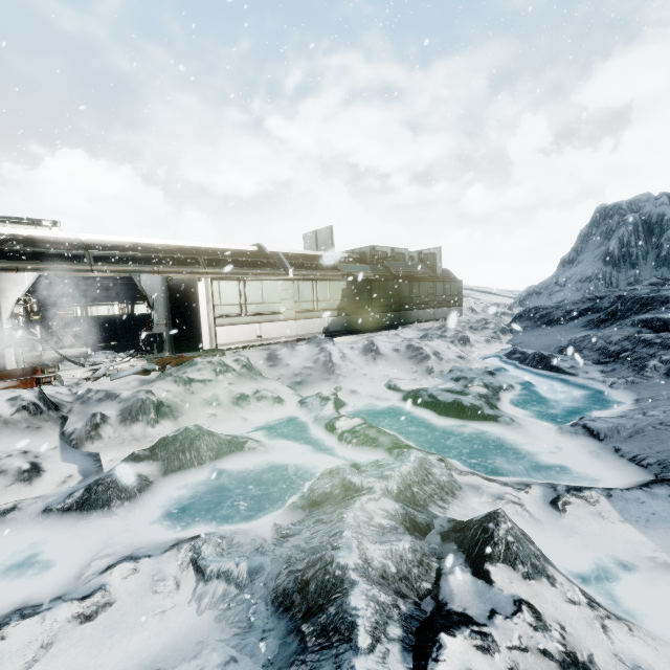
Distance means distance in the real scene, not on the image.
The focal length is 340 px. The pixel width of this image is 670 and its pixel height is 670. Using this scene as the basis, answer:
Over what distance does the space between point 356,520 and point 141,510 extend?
325 centimetres

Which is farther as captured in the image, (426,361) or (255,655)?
(426,361)

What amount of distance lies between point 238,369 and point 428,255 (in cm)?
1766

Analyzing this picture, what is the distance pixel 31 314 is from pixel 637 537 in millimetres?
19929

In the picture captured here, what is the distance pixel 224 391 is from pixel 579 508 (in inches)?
294

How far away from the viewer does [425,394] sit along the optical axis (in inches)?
342

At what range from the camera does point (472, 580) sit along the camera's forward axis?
2941 millimetres

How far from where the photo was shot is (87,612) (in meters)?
3.02

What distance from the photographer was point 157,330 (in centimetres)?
1105

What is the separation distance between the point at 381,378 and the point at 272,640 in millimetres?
8466

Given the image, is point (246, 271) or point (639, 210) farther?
point (639, 210)

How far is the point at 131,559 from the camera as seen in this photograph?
3.61 metres

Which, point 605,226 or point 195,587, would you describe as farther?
point 605,226

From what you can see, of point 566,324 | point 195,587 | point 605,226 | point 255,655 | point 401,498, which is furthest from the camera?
point 605,226

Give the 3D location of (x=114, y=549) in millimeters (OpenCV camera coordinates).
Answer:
(-2595, 2521, 3945)

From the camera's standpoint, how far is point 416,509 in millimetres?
4094

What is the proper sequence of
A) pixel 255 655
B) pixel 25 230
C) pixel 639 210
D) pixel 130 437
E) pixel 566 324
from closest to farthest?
pixel 255 655, pixel 130 437, pixel 25 230, pixel 566 324, pixel 639 210

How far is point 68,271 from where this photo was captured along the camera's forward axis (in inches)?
400

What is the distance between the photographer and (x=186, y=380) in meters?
8.41

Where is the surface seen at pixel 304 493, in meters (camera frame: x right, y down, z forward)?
(-0.44, 2.24, 4.74)

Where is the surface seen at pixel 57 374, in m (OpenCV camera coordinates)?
(-7.11, 1.00, 8.57)

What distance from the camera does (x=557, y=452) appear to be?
5984 millimetres

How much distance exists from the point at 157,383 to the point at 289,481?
14.9ft
